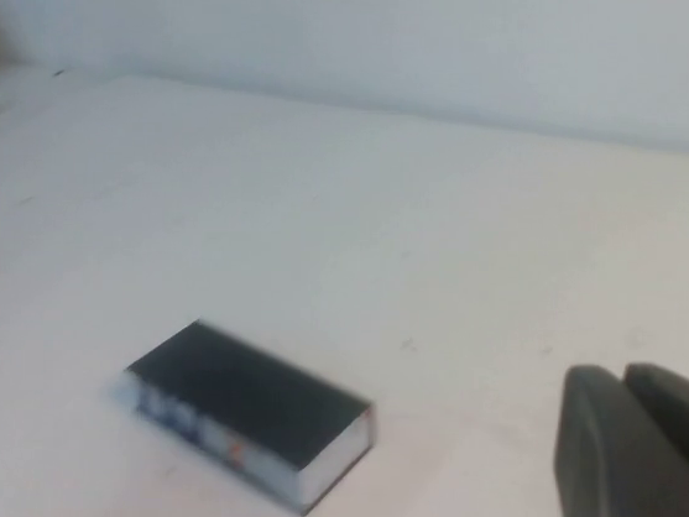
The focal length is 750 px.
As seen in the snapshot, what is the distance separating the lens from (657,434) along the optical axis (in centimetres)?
8.9

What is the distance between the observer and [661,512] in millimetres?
68

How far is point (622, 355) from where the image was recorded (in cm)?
47.3

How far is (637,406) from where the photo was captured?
97 millimetres

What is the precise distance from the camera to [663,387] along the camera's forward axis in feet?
0.339

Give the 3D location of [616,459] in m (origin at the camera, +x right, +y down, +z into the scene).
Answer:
(0.030, 0.022, 0.082)

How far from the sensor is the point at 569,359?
1.552 feet

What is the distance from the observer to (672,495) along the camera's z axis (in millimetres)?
72

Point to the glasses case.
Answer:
(251, 410)

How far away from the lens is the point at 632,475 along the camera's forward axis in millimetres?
77
